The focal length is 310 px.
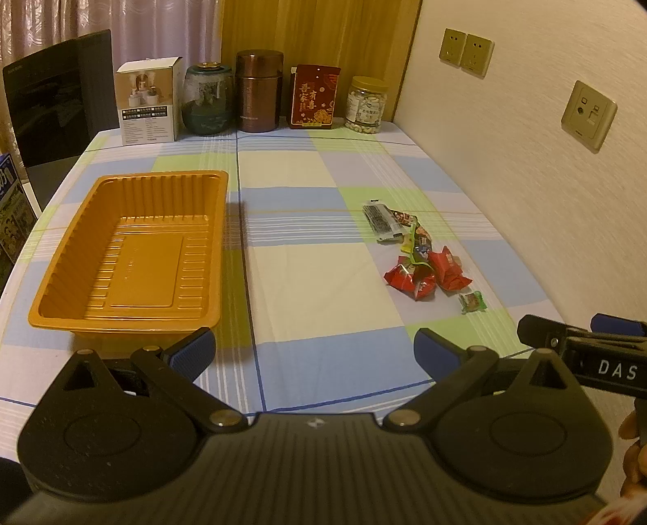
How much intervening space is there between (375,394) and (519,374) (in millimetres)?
241

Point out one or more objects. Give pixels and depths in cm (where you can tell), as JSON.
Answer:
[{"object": "red packet", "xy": [313, 98], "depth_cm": 65.2}, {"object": "dark chair", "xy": [58, 100]}, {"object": "green jar", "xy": [207, 100], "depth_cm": 57.3}, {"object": "empty orange plastic tray", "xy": [70, 312], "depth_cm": 25.8}, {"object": "brown canister", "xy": [258, 90], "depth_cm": 60.0}, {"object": "green-edged candy", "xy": [473, 302], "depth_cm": 37.4}]

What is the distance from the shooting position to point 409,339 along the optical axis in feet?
1.116

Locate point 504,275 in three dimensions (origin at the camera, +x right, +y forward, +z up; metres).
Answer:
(0.298, 0.442, -0.022)

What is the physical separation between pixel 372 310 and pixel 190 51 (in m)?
1.503

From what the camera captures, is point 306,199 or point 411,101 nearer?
point 306,199

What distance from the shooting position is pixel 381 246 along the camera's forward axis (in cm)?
44.4

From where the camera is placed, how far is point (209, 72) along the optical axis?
0.534m

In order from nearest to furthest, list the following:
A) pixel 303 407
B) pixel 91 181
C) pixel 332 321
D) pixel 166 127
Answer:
1. pixel 303 407
2. pixel 332 321
3. pixel 91 181
4. pixel 166 127

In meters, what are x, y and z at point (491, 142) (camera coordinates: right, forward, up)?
(0.339, 0.515, 0.239)

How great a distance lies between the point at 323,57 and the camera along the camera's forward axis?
0.661 metres

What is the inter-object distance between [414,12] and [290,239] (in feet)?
2.390

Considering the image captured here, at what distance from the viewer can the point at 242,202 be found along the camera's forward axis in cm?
47.3

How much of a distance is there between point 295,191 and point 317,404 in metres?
0.355

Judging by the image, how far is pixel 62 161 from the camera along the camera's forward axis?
2.161 ft

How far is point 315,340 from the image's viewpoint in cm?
32.4

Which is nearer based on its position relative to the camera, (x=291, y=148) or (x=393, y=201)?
(x=393, y=201)

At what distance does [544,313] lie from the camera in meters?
0.394
